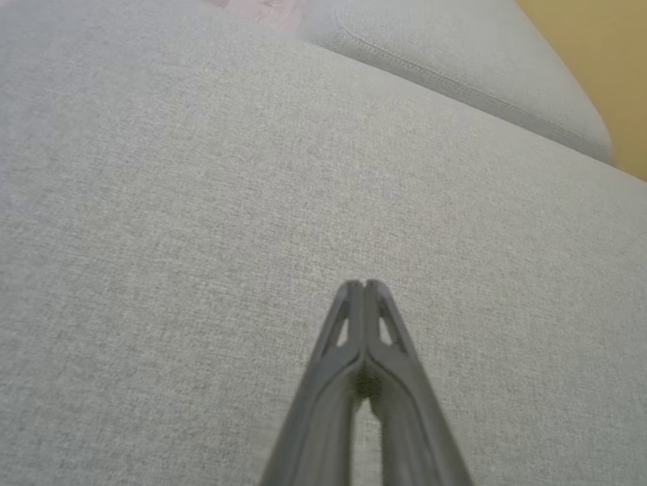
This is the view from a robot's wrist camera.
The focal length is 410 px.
At what distance from the camera does point [222, 22] appear? Reply in plain English.
Answer:
Roughly 15.2in from the viewpoint.
State how much farther from the camera point [640, 37] is than point [182, 334]. Reply in plain English.
Answer:
Approximately 22.0in.
Can you tell how far point [365, 331] is from the camera? Reply in plain English.
Answer:
Point [365, 331] sits about 3.3in away.
How far away from the viewer does point [220, 265] sit? Reply in plain English.
Answer:
It's roughly 7.9in from the lens.
Can you see whether point [494, 286] or point [611, 95] is farther from the camera? Reply in plain English.
Answer:
Point [611, 95] is further away.
